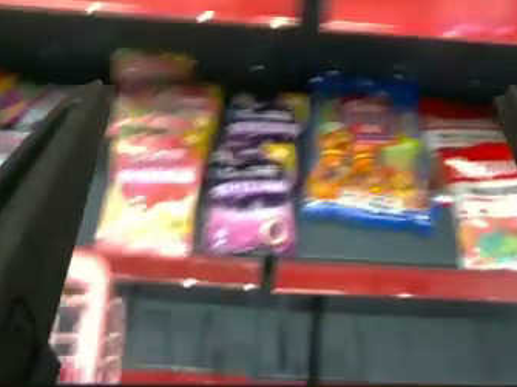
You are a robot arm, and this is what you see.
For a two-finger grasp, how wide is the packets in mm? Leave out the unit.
118
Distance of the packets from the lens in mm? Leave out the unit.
661
